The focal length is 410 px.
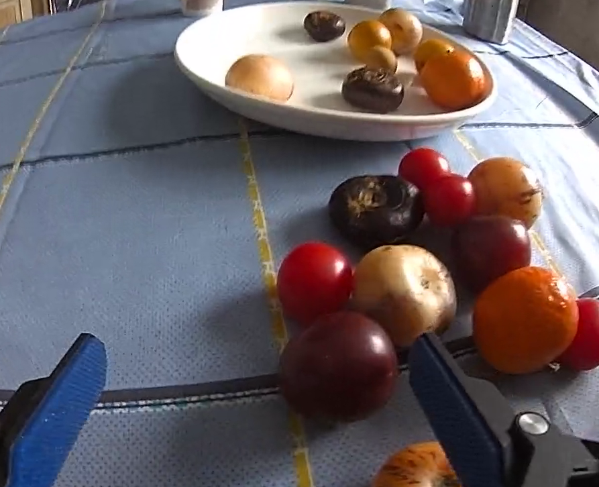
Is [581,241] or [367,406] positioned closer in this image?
[367,406]

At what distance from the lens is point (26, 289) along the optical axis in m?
0.165

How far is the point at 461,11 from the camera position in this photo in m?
0.558

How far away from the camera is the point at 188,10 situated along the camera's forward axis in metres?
0.444

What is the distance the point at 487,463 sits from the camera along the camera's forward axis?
0.068m

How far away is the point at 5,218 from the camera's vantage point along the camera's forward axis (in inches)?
7.64

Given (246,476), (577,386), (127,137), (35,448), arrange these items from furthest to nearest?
(127,137) → (577,386) → (246,476) → (35,448)

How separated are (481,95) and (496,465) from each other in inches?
10.56

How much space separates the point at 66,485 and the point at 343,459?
99mm

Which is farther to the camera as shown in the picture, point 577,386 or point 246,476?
point 577,386

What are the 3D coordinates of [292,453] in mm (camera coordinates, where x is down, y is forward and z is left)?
(73, 131, 1)

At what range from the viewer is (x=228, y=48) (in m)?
0.328

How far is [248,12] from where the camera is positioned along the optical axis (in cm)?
35.8

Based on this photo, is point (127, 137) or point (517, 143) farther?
point (517, 143)

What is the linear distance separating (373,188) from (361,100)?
97mm

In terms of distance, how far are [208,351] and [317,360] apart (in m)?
0.052

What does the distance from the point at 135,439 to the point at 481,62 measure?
1.178 ft

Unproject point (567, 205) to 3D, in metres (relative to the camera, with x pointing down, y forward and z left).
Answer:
(-0.024, 0.238, -0.184)

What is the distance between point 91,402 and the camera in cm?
9.5

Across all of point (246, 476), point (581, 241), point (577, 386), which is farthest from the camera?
point (581, 241)

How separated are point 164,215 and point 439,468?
0.560 ft

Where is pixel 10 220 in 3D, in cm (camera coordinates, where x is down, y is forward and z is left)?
(-1.2, 19.3, 16.3)

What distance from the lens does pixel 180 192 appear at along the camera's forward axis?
21.8cm
